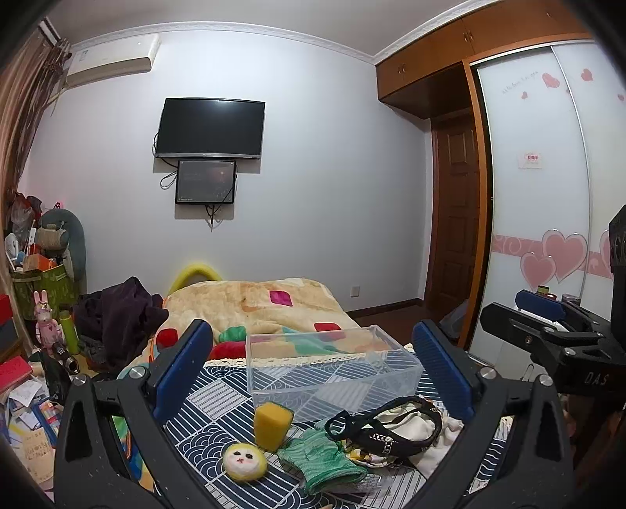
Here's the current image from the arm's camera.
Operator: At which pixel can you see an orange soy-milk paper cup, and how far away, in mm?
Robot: This photo doesn't show any orange soy-milk paper cup.
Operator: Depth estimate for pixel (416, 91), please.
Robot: 1582 mm.
